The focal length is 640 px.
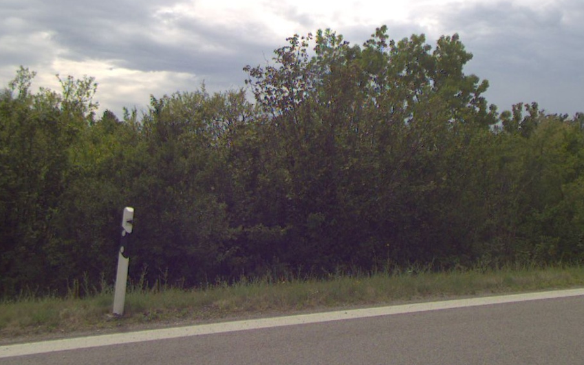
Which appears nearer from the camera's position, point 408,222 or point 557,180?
point 408,222

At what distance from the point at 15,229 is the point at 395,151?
8.11m

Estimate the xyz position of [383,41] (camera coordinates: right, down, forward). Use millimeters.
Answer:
(3268, -4860, 22955)

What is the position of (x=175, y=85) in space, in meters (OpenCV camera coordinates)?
(-3.43, -2.73, 18.49)

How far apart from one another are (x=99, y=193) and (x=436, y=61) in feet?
50.8

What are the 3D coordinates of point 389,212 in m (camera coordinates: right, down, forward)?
(2.07, 0.62, 13.80)

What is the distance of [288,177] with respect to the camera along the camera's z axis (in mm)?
13079

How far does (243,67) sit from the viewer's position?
13669mm

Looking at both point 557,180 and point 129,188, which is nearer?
point 129,188

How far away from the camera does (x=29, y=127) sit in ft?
42.5

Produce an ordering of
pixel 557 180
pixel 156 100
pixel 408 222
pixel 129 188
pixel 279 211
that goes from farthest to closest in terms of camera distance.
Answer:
pixel 557 180
pixel 156 100
pixel 408 222
pixel 279 211
pixel 129 188

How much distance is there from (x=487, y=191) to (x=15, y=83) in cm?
1198

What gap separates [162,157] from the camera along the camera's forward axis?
11.4m

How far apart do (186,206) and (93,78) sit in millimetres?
4380

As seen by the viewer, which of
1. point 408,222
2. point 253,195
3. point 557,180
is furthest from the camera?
point 557,180

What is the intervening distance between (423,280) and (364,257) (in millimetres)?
5722

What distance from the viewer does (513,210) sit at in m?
18.2

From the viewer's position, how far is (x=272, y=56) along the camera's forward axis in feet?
44.4

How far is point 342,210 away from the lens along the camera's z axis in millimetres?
13146

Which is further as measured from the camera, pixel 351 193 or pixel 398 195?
pixel 398 195

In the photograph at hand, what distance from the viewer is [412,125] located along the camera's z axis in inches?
554

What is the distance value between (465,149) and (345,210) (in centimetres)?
313

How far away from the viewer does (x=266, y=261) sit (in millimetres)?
12562
